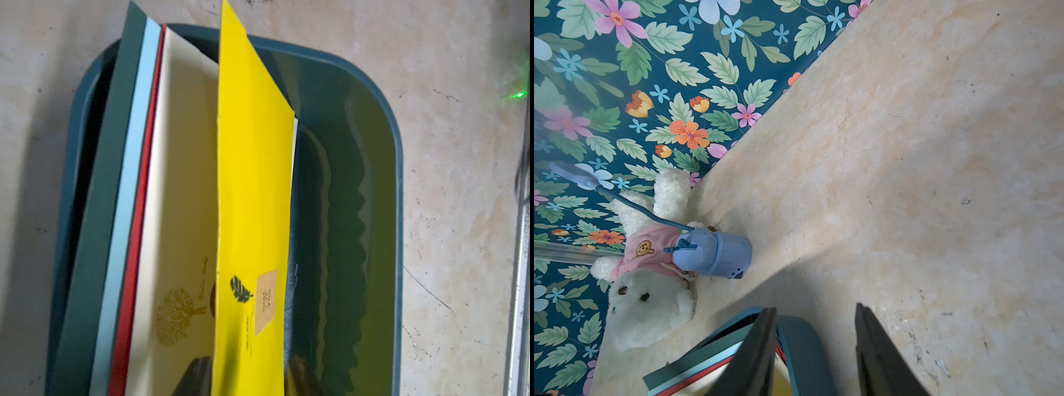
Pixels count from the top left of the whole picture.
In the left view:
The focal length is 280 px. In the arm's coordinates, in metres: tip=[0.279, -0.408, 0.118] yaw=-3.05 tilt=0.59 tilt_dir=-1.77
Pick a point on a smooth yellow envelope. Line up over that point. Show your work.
Smooth yellow envelope: at (252, 153)
Where the gripper would land: (224, 303)
Gap right in the image ≈ -0.001 m
Gap up in the image ≈ 0.069 m
Image right, in the arm's axes = (cos(yaw), sin(yaw)) = (cos(-3.05), sin(-3.05)) = (-0.996, -0.091)
Image up, in the arm's axes = (-sin(yaw), cos(yaw)) = (0.091, -0.996)
Move = gap right × image right + gap up × image up = -0.001 × (-0.996, -0.091) + 0.069 × (0.091, -0.996) = (0.007, -0.069) m
Target = tip + move = (0.279, -0.408) + (0.007, -0.069) = (0.286, -0.477) m
Distance to move = √(0.007² + (-0.069)²) = 0.069 m
Lined up already (within 0.02 m)? 0.069 ≥ 0.02, so no
